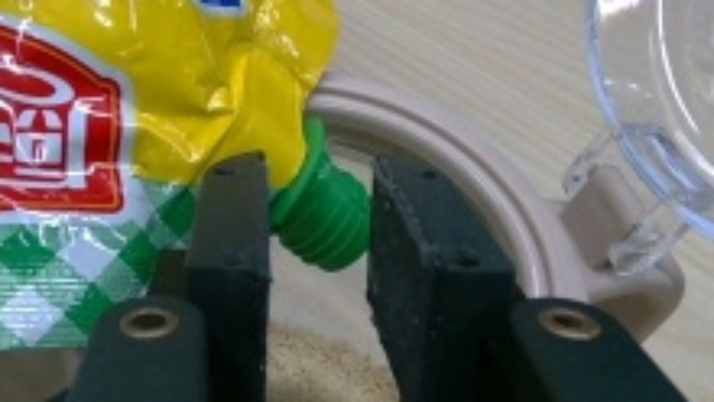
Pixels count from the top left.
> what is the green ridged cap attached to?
the yellow and green bag
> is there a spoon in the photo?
no, there's no spoon
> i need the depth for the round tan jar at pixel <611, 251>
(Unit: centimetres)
12.1
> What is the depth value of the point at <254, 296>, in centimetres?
7.4
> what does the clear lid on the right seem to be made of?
it looks like it's made of clear plastic.
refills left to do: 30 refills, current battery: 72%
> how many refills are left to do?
30 refills
